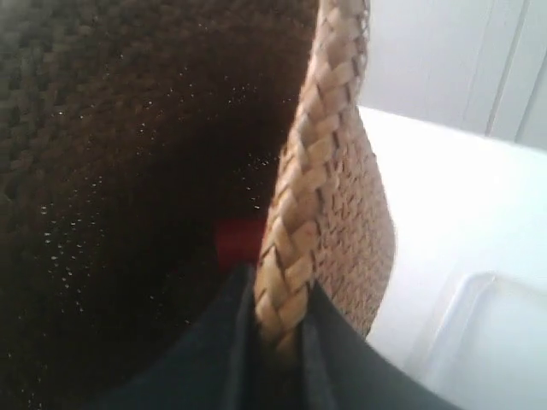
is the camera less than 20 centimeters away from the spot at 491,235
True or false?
False.

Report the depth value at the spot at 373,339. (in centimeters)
That's 37.3 centimeters.

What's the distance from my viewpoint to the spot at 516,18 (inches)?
Somewhere near 27.0 inches.

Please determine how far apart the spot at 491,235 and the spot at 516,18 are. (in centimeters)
I'd say 43.8 centimeters.

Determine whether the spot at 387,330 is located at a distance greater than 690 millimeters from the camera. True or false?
False.

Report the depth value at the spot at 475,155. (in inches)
Estimated at 21.2 inches.

